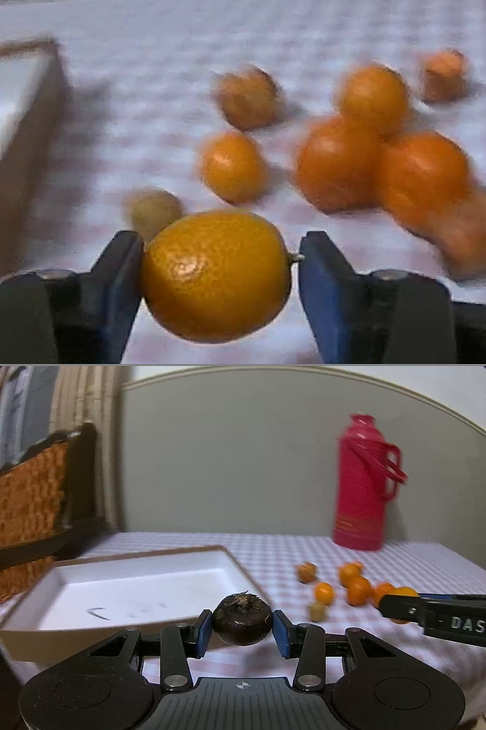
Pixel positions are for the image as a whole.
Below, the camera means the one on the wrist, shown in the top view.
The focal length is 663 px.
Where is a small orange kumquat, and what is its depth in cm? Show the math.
Location: (217, 274)
Endpoints: (217, 210), (217, 343)
Size in pixels = 343 - 210 = 133 px
Physical size ≈ 2.8 cm
Distance = focal length * physical size / size in pixels = 663 * 2.8 / 133 = 14.0 cm
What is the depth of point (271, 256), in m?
0.133
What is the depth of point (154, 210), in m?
0.266
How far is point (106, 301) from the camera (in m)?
0.104
